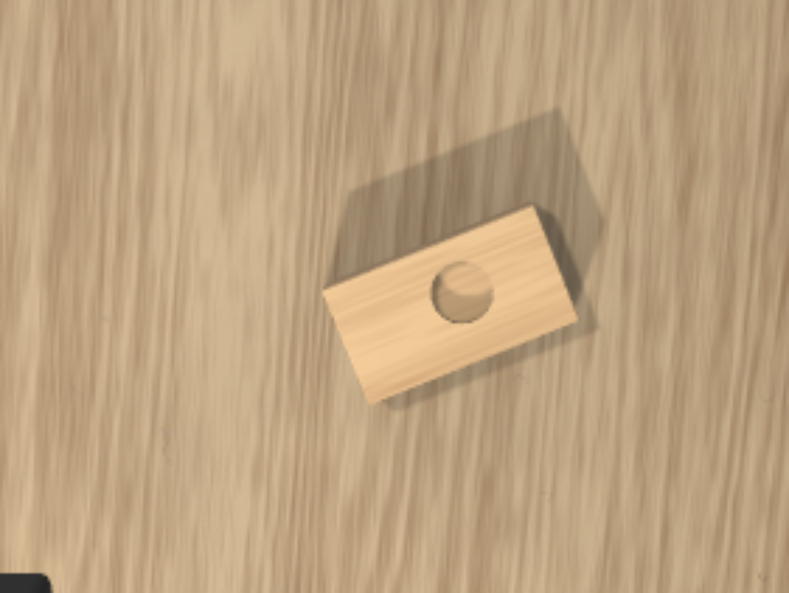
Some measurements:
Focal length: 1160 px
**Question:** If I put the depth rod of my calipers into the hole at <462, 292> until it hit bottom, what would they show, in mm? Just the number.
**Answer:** 4

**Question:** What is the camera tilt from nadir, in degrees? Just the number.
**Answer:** 9

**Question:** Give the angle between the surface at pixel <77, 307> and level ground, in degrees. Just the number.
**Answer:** 0

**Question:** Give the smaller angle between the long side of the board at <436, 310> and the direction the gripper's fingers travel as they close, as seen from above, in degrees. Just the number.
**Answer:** 22

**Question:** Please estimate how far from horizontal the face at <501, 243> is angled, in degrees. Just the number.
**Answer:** 0

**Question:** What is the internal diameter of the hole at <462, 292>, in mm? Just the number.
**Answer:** 19

